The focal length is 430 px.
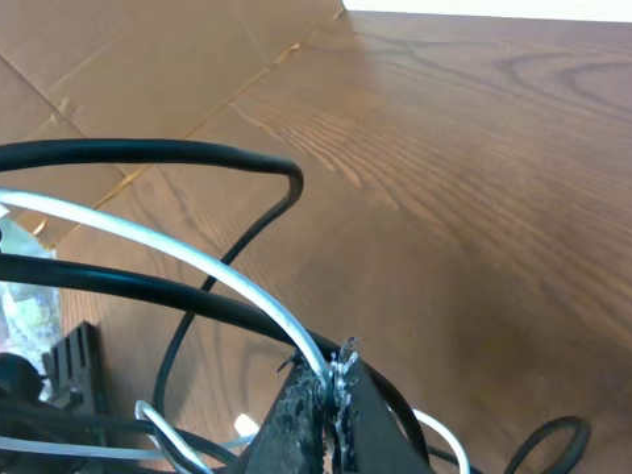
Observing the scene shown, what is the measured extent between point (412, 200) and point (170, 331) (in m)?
0.33

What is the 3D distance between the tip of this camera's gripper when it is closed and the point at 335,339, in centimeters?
30.9

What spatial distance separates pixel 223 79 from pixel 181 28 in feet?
0.41

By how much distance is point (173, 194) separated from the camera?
29.84 inches

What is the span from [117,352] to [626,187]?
0.58 metres

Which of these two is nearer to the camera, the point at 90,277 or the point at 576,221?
the point at 90,277

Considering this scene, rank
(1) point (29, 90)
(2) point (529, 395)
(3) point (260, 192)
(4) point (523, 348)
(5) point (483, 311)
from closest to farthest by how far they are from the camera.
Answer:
(2) point (529, 395)
(4) point (523, 348)
(5) point (483, 311)
(3) point (260, 192)
(1) point (29, 90)

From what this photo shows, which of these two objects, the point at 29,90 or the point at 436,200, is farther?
the point at 29,90

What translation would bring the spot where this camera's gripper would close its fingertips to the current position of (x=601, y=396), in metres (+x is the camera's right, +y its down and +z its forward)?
(0.183, 0.068, 0.176)

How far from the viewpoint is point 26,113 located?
756 mm

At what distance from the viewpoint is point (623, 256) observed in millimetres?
320

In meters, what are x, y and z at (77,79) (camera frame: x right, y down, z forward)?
(-0.431, -0.284, 0.767)

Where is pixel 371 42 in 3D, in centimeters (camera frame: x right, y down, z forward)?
(10.2, -35.2, 76.8)

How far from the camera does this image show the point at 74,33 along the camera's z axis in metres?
0.73

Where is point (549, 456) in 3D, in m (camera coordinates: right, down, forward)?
(0.146, 0.137, 0.264)

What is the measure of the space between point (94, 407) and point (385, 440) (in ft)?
1.61

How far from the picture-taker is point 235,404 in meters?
0.41

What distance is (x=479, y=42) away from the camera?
1.979 ft

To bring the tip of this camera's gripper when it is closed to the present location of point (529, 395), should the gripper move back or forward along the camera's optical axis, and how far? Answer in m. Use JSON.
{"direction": "forward", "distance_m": 0.196}

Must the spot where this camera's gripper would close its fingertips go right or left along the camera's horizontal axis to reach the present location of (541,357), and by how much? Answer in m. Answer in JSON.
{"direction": "right", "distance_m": 0.161}

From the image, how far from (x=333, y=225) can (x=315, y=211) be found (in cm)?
4.5

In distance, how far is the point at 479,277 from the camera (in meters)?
0.37

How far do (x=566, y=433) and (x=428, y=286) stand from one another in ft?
0.51

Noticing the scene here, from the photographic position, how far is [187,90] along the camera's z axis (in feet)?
2.85

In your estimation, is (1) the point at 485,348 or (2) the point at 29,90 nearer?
(1) the point at 485,348

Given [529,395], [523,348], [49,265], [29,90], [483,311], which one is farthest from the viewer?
[29,90]

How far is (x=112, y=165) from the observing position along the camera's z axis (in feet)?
2.85
